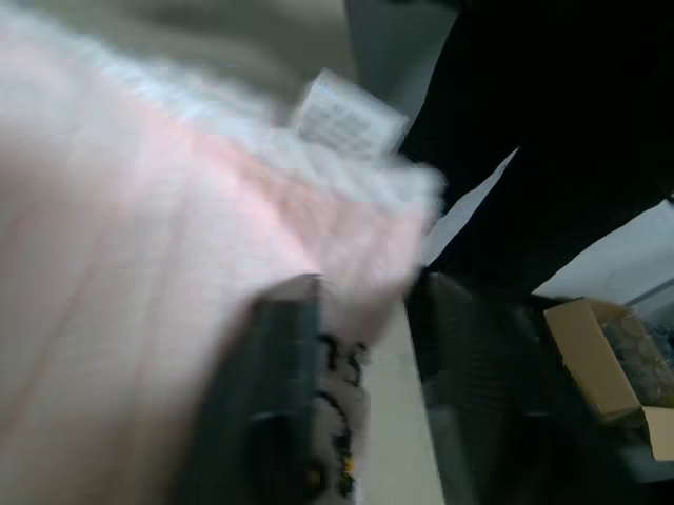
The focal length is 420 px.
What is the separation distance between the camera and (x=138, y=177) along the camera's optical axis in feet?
0.31

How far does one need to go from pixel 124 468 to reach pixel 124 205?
53mm

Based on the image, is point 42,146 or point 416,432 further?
point 416,432

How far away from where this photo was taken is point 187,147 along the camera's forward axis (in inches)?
4.04

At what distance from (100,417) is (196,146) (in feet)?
0.21

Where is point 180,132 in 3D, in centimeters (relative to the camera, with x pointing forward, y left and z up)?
(10.3, 3.9, 3.1)

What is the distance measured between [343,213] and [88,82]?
0.225 ft

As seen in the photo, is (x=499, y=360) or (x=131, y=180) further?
(x=131, y=180)

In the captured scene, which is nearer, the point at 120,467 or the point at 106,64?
the point at 120,467

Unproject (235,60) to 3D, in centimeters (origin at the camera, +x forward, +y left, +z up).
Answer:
(20.0, 5.0, 9.4)

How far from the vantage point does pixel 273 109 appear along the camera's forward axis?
0.411ft

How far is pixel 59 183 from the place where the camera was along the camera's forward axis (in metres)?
0.09

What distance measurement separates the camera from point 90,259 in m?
0.08

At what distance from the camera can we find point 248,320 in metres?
0.09

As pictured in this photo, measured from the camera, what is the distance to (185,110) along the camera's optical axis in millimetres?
107

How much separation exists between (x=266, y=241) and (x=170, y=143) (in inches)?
1.34

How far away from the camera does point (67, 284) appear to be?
77 mm

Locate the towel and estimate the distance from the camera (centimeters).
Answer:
(126, 262), 8.3 centimeters
